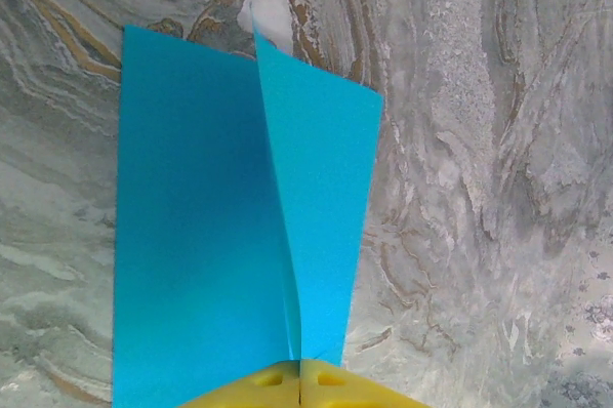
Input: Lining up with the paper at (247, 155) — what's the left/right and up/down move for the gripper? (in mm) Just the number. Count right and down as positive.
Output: -14, -41
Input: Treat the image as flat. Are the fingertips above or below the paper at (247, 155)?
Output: below
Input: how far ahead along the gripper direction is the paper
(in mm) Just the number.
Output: 47
